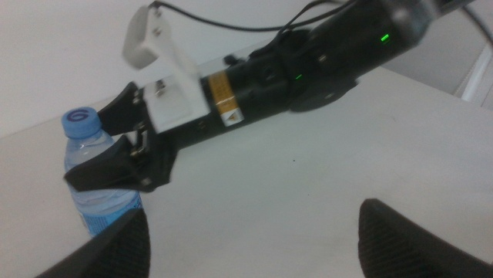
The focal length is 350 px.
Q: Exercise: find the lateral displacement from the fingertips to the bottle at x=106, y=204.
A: Left 0.15m.
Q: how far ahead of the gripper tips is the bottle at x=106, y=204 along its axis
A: 0.21m.
